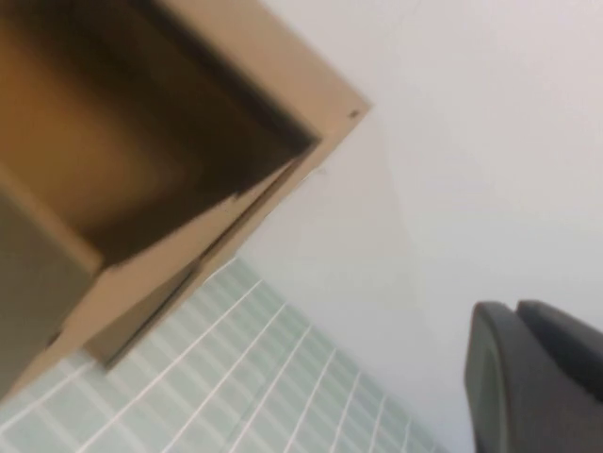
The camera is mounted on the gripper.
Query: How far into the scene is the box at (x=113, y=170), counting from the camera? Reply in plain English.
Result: 44.8 cm or so.
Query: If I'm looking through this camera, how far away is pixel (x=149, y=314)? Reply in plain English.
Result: Roughly 47.3 cm from the viewpoint.
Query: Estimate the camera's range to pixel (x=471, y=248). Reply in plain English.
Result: I'd say 68.3 cm.
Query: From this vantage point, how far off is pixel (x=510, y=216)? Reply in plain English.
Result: That's 65.3 cm.
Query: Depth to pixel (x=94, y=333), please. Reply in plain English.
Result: I'd estimate 32.4 cm.
